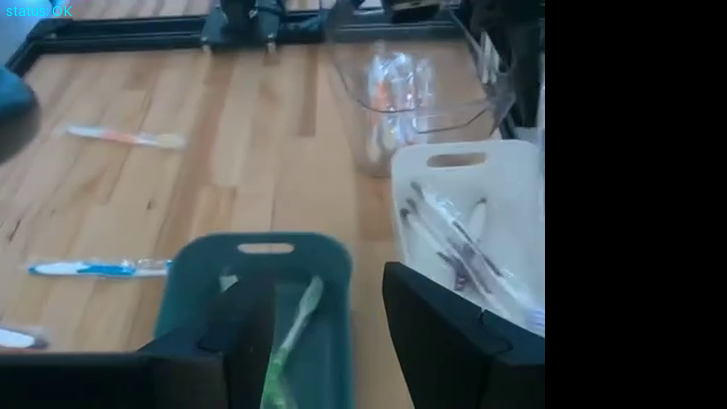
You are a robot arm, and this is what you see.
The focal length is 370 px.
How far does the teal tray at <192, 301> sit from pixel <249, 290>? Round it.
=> Estimated: 24 centimetres.
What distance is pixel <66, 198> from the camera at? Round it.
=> Estimated at 47 centimetres.
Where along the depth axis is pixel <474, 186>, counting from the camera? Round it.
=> 36 centimetres.
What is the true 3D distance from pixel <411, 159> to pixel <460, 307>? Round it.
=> I get 30 centimetres.
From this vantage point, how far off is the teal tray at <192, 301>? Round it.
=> Estimated at 31 centimetres.
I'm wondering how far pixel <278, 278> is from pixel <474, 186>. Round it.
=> Around 22 centimetres.
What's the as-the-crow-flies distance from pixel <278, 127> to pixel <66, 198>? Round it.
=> Just about 28 centimetres.
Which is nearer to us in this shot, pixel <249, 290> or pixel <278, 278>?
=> pixel <249, 290>
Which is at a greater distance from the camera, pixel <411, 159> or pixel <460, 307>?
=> Looks like pixel <411, 159>.
